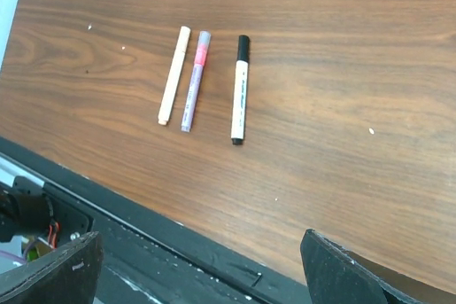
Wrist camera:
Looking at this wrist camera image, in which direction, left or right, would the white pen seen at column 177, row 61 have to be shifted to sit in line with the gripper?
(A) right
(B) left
(A)
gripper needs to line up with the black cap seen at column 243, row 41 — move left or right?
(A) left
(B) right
(B)
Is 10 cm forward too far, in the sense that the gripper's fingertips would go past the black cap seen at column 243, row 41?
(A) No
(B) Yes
(A)
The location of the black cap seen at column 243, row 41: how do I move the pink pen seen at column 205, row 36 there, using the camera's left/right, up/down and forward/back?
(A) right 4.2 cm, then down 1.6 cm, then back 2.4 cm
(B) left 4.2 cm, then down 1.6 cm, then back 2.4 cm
(A)
